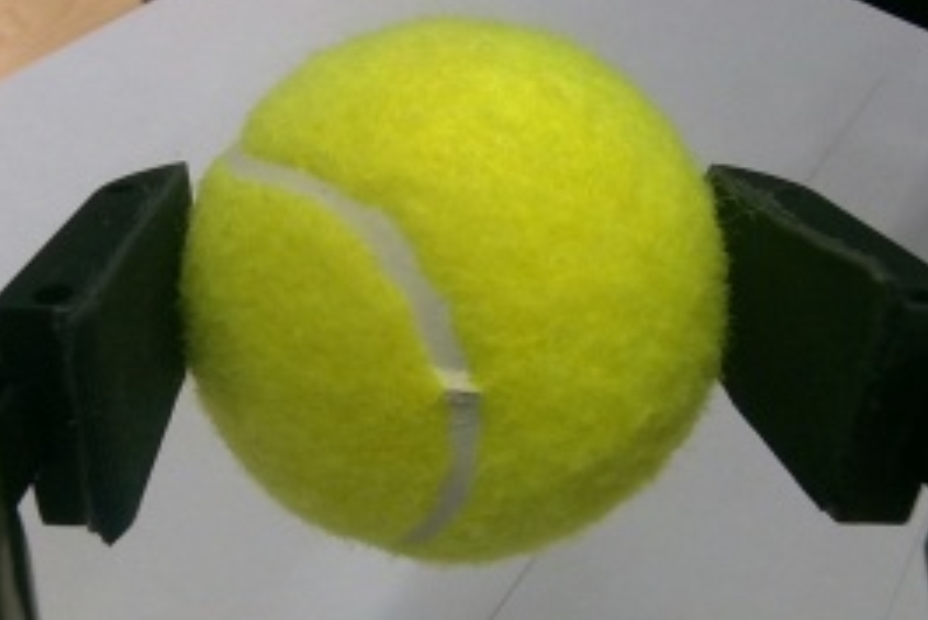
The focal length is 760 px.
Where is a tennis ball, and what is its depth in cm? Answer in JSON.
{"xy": [453, 257], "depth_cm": 6.2}
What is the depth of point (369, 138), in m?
0.067
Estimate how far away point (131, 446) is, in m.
0.081
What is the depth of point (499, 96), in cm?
6.8
